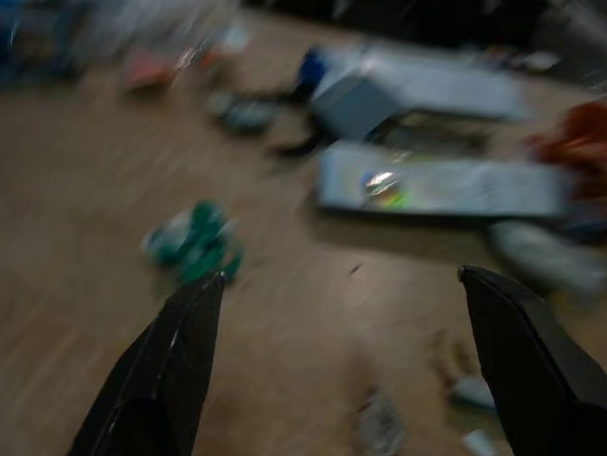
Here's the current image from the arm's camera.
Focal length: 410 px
1. what depth is pixel column 190, row 421 at
Use a full sentence.
Relative to the camera, pixel column 190, row 421 sits at a depth of 8.1 centimetres.
2. Along the viewing direction, how far away is pixel column 161, row 369? Use a full sentence.
Pixel column 161, row 369 is at a depth of 7.1 centimetres.
3. Report the depth value at pixel column 88, row 429. Use a full sentence.
In camera coordinates, pixel column 88, row 429 has a depth of 6.5 centimetres.
4. Tell me the distance from the viewpoint to pixel column 481, row 306. Use a full sentence.
Relative to the camera, pixel column 481, row 306 sits at a depth of 9.7 centimetres.
5. For the log: distance between pixel column 88, row 429 and pixel column 548, row 366? Use a full sentence.
The estimated distance from pixel column 548, row 366 to pixel column 88, row 429 is 7.7 centimetres.
